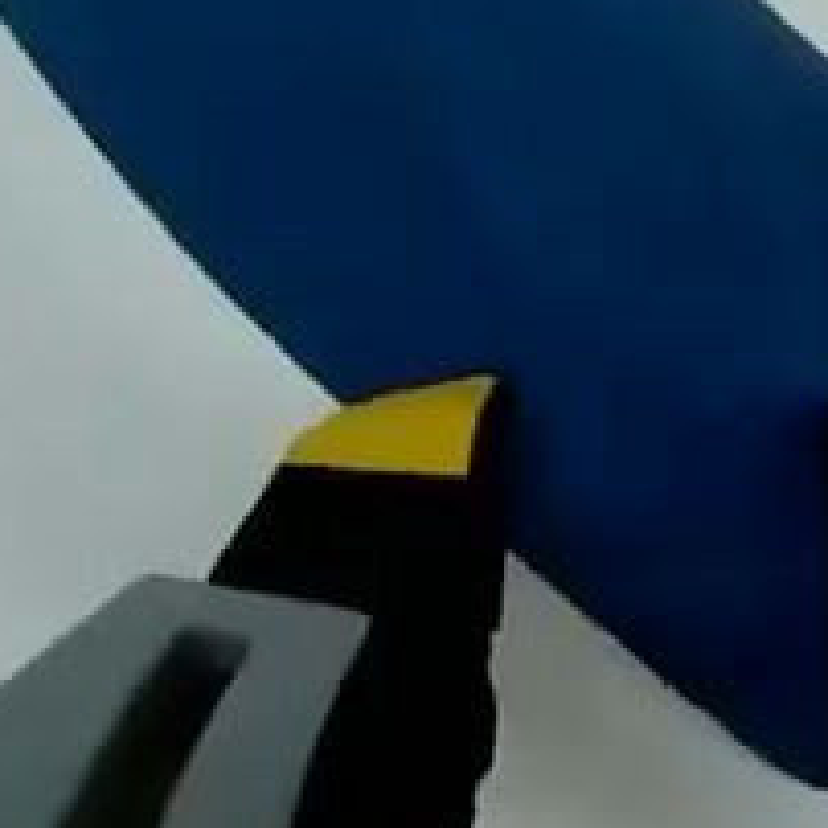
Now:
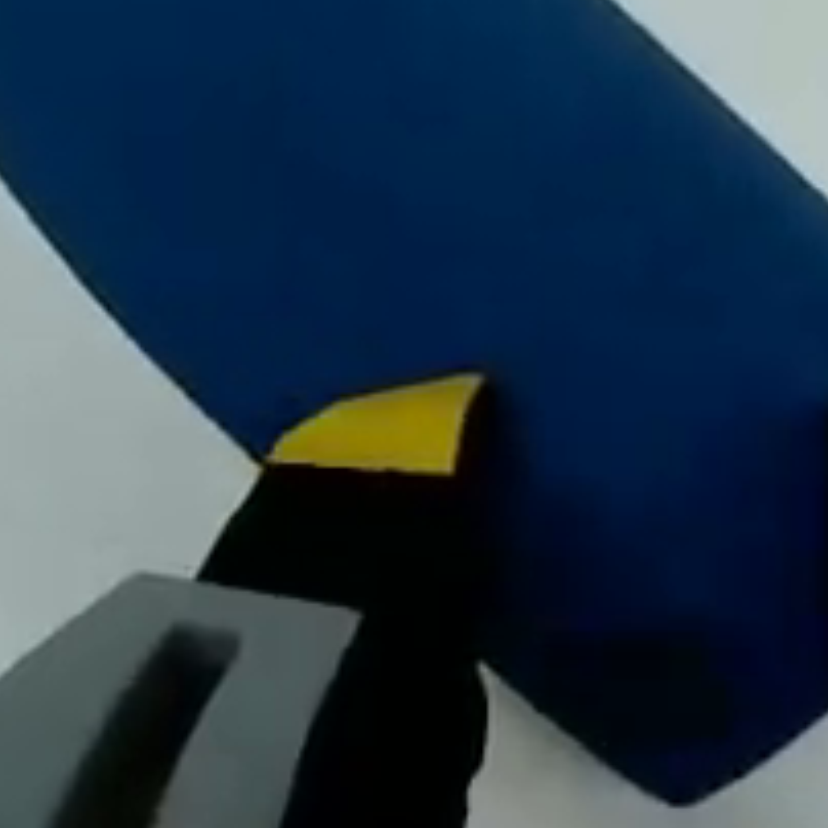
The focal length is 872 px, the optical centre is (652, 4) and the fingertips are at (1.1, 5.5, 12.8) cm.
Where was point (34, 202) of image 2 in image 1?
[140, 181]
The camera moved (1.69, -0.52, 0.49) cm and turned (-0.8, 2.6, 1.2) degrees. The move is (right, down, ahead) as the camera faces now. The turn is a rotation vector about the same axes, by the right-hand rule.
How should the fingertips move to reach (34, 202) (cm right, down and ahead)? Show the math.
Same point in image 1: (140, 181)
Lens distortion: too large to triangulate
Depth ≈ 13.3 cm
Right of the camera ≈ -11.8 cm
Down from the camera ≈ 3.8 cm
From the fingertips = (right, down, depth) - fingertips = (-11.8, 3.8, 13.3) - (1.1, 5.5, 12.8) = (-12.9, -1.7, 0.5) cm
Between the fingers? no
